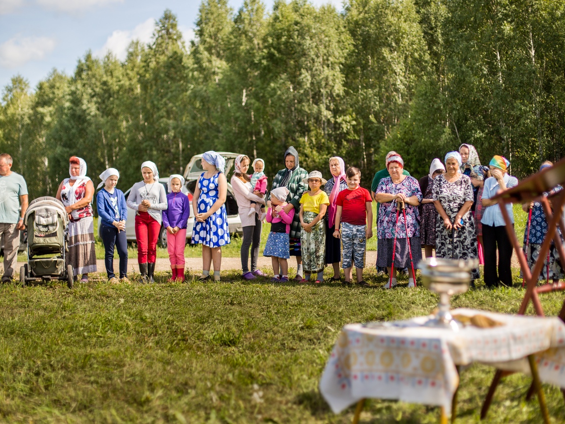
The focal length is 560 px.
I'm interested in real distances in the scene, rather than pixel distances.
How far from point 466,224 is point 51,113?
160ft

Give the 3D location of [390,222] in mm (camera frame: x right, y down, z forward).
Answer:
(1621, 164, 8355)

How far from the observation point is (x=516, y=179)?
809 cm

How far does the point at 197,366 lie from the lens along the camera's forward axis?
4776 millimetres

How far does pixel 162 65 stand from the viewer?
3989 centimetres

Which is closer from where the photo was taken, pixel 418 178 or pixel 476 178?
pixel 476 178

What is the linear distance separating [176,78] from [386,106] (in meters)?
15.0

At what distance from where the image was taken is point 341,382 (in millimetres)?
3141

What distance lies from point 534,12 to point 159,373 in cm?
2720

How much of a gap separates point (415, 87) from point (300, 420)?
33351mm

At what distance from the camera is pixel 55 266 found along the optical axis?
8.74 metres

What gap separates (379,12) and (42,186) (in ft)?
109

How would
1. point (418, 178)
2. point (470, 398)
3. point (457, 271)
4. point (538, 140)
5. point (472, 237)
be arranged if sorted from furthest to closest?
point (418, 178), point (538, 140), point (472, 237), point (470, 398), point (457, 271)

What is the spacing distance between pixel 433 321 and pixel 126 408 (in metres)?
2.30

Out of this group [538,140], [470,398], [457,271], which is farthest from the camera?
[538,140]

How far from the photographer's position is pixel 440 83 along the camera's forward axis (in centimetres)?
3052

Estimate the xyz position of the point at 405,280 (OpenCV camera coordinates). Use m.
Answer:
(1.94, 1.08, 8.83)

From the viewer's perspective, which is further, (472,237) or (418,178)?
(418,178)

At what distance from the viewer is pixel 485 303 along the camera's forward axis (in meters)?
6.45

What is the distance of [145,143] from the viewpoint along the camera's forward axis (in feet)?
129

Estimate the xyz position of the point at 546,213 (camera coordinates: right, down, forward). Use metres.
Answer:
(1.71, 0.01, 3.63)

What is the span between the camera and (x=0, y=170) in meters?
9.31

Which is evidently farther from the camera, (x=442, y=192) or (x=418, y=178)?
(x=418, y=178)
